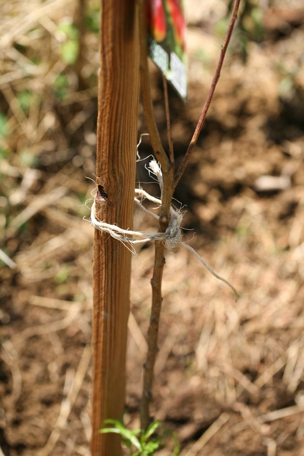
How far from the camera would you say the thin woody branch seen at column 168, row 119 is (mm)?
620mm.
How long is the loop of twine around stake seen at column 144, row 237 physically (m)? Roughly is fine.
0.16m.
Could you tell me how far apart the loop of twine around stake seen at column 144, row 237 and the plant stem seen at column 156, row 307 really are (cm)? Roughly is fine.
9cm.
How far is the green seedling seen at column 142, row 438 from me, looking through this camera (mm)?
707mm.
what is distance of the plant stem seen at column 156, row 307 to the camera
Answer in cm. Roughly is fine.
71cm.
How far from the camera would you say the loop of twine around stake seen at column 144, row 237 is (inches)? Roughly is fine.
26in.
